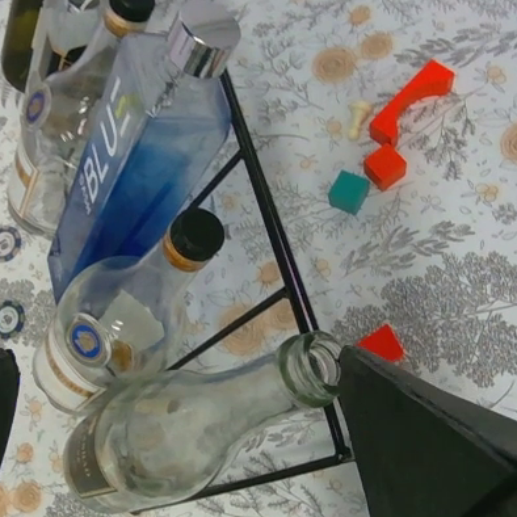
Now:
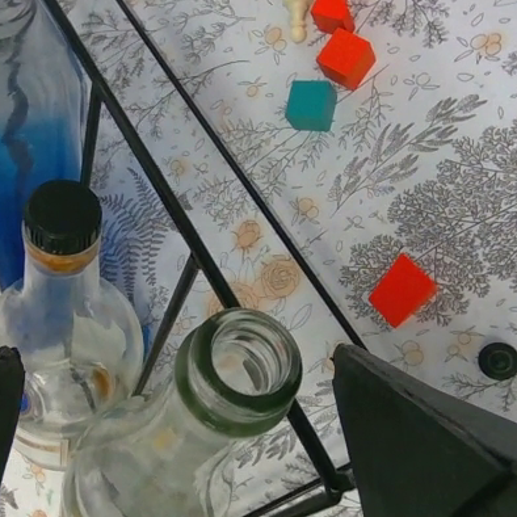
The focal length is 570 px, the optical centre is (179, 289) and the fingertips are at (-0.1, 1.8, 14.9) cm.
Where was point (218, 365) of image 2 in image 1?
[307, 361]
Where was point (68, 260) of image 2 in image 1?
[190, 264]
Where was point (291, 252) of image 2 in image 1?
[302, 298]
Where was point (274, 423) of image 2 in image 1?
[327, 403]
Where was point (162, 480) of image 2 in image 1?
[213, 427]
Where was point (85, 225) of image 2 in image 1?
[213, 245]
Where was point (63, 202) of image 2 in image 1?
[205, 225]
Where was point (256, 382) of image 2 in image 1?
[325, 376]
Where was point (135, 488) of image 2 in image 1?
[182, 430]
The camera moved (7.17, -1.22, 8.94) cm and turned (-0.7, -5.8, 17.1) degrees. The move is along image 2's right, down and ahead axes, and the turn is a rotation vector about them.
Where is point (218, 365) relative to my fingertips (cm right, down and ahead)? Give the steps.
Same point in image 1: (307, 361)
Lens distortion: small
With the camera's turn undone = (307, 361) rotated by (0.7, 5.8, -17.1) degrees = (383, 305)
Disparity in x = 383 - 218 = 165 px
Pixels from centre = 383 - 179 = 204 px
Depth = (focal length * move right - pixels from centre * move ahead) / disparity = (570 * 7.17 - 204 * 8.94) / 165 = (4086.9 - 1823.76) / 165 = 2263.14 / 165 = 13.7 cm
Right of the camera = (x - centre x) * depth / focal length = (218 - 179) * 13.7 / 570 = 0.9 cm
Down from the camera = (y - centre y) * depth / focal length = (365 - 289) * 13.7 / 570 = 1.8 cm
Offset = (right, down, depth) - fingertips = (0.9, 1.8, 13.7) - (-0.1, 1.8, 14.9) = (1.0, 0.0, -1.2) cm
Would closing now pinch that exact spot? yes
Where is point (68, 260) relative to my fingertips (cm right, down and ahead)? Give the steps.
Same point in image 1: (190, 264)
Lens distortion: small
With the camera's turn undone = (190, 264) rotated by (0.7, 5.8, -17.1) degrees = (238, 246)
Disparity in x = 238 - 68 = 170 px
Pixels from centre = 238 - 179 = 59 px
Depth = (focal length * move right - pixels from centre * move ahead) / disparity = (570 * 7.17 - 59 * 8.94) / 170 = (4086.9 - 527.46) / 170 = 3559.44 / 170 = 20.9 cm
Right of the camera = (x - centre x) * depth / focal length = (68 - 179) * 20.9 / 570 = -4.1 cm
Down from the camera = (y - centre y) * depth / focal length = (260 - 289) * 20.9 / 570 = -1.1 cm
Offset = (right, down, depth) - fingertips = (-4.1, -1.1, 20.9) - (-0.1, 1.8, 14.9) = (-4.0, -2.9, 6.0) cm
Would closing now pinch that exact spot? no
